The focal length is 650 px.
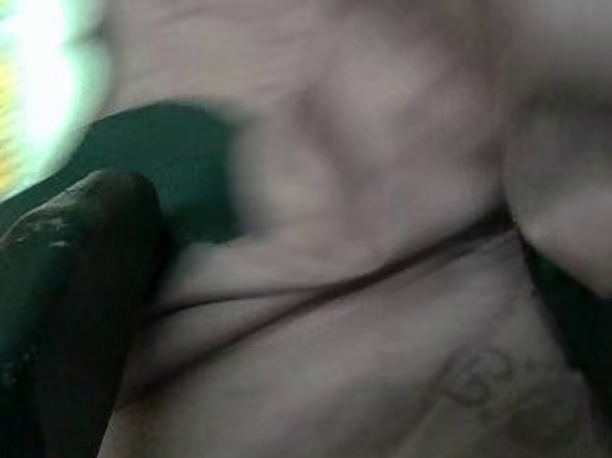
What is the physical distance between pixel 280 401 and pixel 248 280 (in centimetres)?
1.8

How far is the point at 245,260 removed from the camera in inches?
3.87

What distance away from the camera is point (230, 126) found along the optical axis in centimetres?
11.1

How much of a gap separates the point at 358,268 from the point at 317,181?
15mm

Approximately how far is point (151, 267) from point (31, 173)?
0.138ft

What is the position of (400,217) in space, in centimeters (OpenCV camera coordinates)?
(1.3, -0.2, 9.3)

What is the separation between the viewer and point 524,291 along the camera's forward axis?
0.091 metres

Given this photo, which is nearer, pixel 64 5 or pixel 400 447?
pixel 400 447

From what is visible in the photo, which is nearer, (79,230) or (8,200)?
(79,230)

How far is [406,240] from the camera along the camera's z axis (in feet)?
0.306

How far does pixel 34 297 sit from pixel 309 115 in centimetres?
5.3

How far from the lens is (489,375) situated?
0.090 metres

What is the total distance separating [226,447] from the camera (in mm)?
94

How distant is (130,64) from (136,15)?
0.44 inches

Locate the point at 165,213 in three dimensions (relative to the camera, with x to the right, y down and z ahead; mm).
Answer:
(-23, -3, 104)

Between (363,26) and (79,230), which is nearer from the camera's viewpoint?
(79,230)

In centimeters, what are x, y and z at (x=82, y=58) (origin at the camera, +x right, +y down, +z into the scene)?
(-4.5, -3.4, 12.8)

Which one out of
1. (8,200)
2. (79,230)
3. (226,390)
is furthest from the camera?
(8,200)

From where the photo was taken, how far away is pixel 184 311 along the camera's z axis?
0.097 metres

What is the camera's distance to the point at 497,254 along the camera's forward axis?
3.61 inches

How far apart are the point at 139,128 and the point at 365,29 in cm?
4.7

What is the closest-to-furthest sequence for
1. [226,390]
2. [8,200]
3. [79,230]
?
[79,230] < [226,390] < [8,200]

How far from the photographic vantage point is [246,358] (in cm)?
9.6
